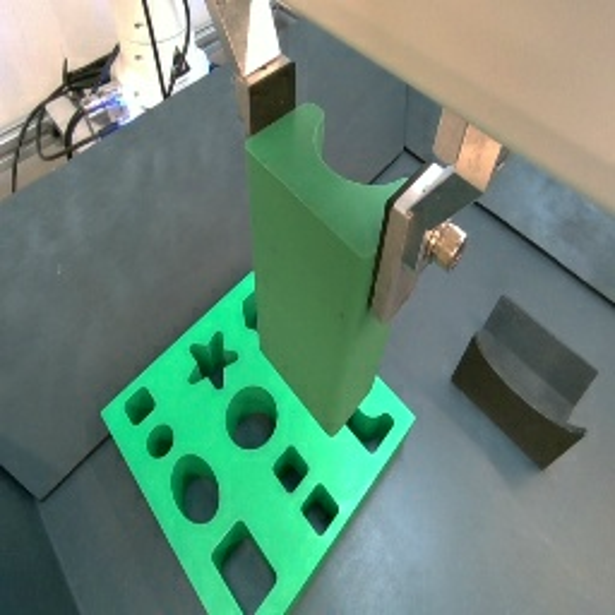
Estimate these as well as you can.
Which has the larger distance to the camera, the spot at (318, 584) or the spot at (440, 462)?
spot at (440, 462)
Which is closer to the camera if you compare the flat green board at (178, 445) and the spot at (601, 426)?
flat green board at (178, 445)
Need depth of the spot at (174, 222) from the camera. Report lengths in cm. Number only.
44.4
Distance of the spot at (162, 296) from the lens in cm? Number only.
44.1
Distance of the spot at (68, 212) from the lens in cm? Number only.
38.0
